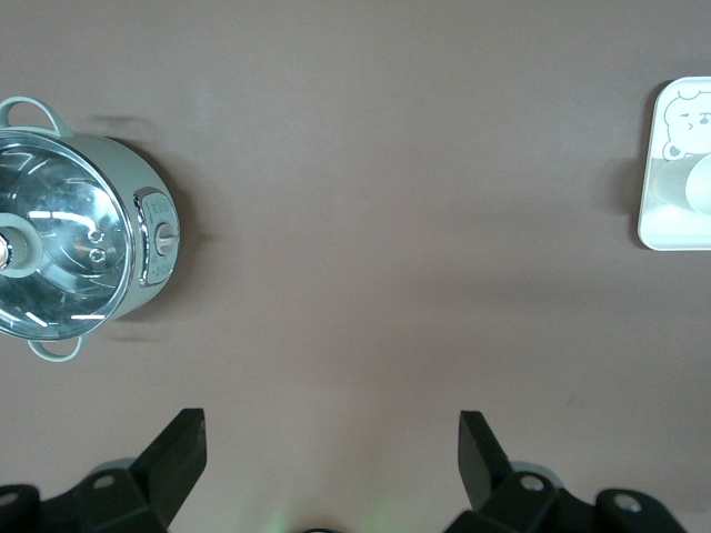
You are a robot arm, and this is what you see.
Operator: At which pixel can you see the tray, and how far away, in centimeters?
Robot: (656, 229), 58.3cm
Operator: Pick the nearer of the surface at (173, 501) and the surface at (126, 444).
Robot: The surface at (173, 501)
Operator: depth from camera for the pot at (66, 244)
Robot: 54.6cm
